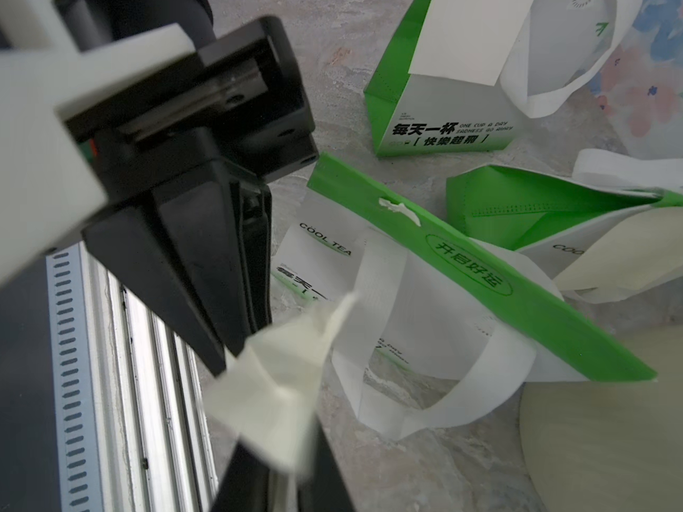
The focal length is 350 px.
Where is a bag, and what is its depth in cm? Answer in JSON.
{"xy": [616, 229], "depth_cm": 25.4}
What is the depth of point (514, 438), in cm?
41.7
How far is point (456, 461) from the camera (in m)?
0.405
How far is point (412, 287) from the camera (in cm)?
23.8
